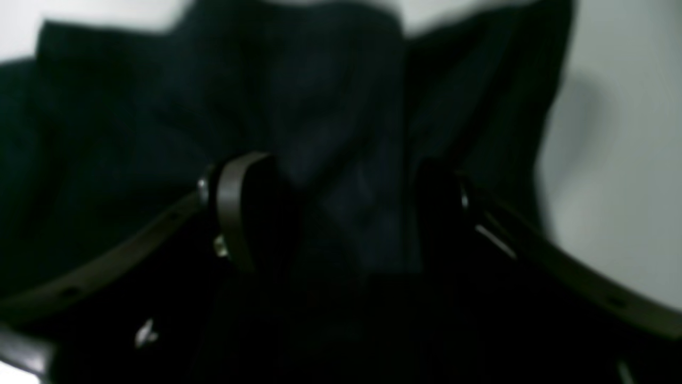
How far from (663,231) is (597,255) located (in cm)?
4.0

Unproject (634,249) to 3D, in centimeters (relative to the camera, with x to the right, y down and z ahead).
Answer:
(15.1, 2.9, 14.8)

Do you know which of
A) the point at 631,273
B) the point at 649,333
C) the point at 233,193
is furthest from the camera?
the point at 631,273

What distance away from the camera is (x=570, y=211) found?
15.1 centimetres

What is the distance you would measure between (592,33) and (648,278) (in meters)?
0.140

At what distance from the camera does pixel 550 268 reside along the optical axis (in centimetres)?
6.0

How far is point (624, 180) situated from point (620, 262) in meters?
0.044

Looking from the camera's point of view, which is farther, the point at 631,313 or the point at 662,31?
the point at 662,31

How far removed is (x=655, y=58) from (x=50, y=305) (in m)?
0.279

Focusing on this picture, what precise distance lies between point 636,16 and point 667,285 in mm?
157

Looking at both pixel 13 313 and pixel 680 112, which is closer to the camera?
pixel 13 313

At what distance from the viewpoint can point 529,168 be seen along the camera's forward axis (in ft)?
0.457

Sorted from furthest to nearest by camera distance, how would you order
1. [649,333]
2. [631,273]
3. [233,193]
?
1. [631,273]
2. [233,193]
3. [649,333]

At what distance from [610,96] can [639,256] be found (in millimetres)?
88

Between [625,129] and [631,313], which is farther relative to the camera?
[625,129]

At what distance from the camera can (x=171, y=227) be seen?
0.071m

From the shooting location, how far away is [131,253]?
0.204 feet

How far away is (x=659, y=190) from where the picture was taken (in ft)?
0.503

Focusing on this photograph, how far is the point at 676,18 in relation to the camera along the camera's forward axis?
0.558 feet

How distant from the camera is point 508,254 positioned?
0.068m

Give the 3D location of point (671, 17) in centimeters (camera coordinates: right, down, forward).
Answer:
(19.9, -10.5, 17.0)

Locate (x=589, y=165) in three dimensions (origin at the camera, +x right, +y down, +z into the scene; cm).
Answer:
(13.3, -1.4, 15.5)

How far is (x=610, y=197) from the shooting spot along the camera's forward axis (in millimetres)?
152
